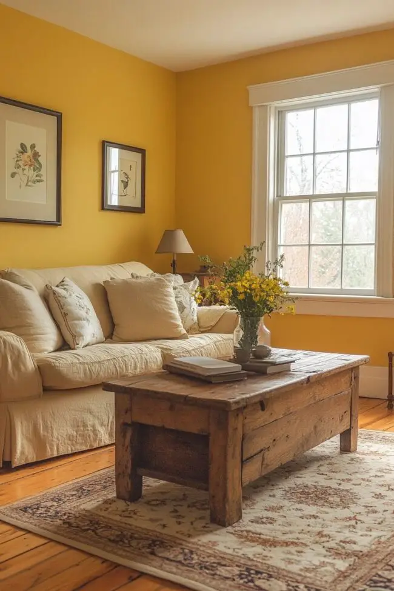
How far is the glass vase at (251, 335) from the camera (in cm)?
298.4
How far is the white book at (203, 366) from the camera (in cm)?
268.4
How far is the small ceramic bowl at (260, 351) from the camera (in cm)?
296.7
